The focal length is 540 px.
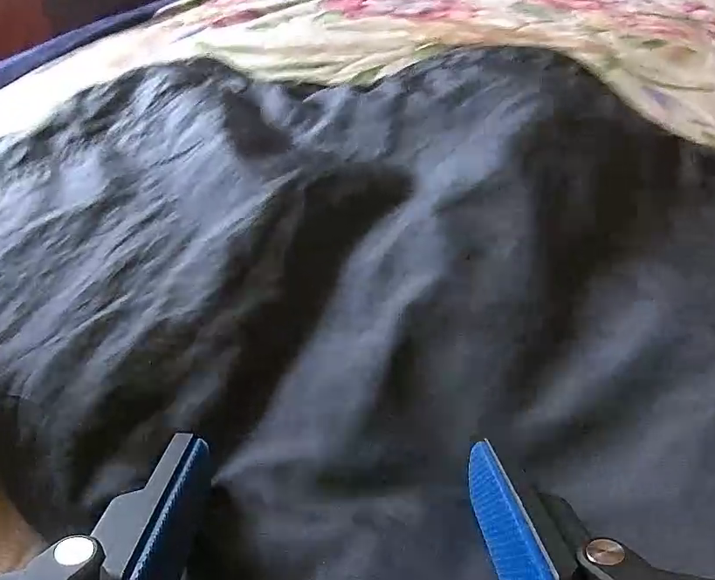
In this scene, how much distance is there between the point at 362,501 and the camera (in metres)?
0.112

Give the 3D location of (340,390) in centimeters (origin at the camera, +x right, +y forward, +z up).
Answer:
(-0.4, 13.1, -2.4)

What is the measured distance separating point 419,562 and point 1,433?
11.5cm

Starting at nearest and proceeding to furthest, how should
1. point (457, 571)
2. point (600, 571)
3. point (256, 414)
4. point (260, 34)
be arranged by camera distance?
1. point (600, 571)
2. point (457, 571)
3. point (256, 414)
4. point (260, 34)

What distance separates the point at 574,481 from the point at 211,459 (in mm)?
83

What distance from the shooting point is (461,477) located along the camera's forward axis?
117 millimetres

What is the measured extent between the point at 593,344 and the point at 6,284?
0.188 metres

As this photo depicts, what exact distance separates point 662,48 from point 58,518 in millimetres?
854

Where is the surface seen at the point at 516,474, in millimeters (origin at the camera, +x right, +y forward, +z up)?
(30, 97, -34)

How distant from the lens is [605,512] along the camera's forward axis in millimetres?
106

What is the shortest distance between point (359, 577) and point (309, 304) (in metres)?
0.078

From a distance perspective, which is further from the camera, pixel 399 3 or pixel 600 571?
pixel 399 3

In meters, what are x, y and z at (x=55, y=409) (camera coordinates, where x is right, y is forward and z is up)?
(-0.078, 0.126, -0.030)

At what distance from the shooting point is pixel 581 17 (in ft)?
2.514

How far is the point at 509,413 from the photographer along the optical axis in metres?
0.127

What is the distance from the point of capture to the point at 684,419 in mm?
119

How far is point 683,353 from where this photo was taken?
136mm

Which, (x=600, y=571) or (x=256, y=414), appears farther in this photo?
(x=256, y=414)

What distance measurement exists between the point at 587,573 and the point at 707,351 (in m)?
0.097

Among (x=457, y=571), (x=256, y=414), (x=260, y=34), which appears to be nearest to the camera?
(x=457, y=571)

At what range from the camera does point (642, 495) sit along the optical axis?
0.107 meters

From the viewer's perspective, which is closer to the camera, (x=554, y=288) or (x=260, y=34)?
(x=554, y=288)

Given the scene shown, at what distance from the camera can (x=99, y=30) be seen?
705mm
